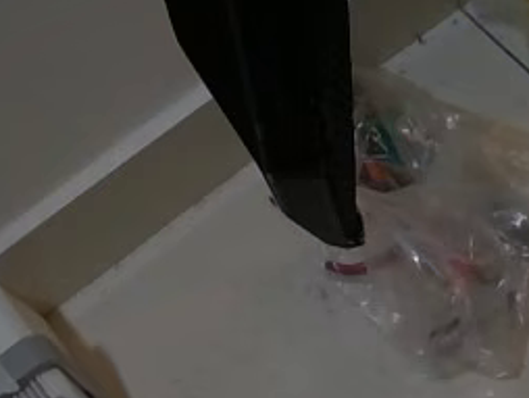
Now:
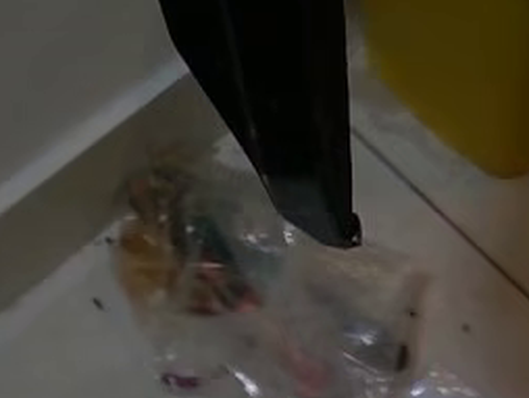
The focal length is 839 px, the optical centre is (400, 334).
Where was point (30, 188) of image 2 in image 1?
hidden
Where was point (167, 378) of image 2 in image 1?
[331, 265]
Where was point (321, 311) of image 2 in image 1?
[475, 196]
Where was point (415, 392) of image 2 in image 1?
out of view
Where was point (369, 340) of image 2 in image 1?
[518, 224]
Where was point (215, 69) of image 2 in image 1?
on the gripper
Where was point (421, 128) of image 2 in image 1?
out of view
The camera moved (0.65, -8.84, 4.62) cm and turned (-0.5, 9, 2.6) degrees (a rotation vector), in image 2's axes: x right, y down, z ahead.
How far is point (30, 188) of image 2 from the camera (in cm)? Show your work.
Same point in image 1: hidden, so can't triangulate
Estimated depth ~ 57.2 cm
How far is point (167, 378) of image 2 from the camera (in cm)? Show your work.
Same point in image 1: (331, 265)
Lens distortion: small
With the camera's turn undone = (331, 265) rotated by (0.5, -9, -2.6) degrees = (192, 262)
Parallax in y = 262 - 378 = -116 px
Pixels from centre = 262 - 334 = -72 px
Depth = (focal length * move down - pixels from centre * move ahead) / parallax = (839 * (-8.84) - (-72) * 4.62) / (-116) = (-7416.76 - (-332.64)) / (-116) = -7084.12 / (-116) = 61.1 cm
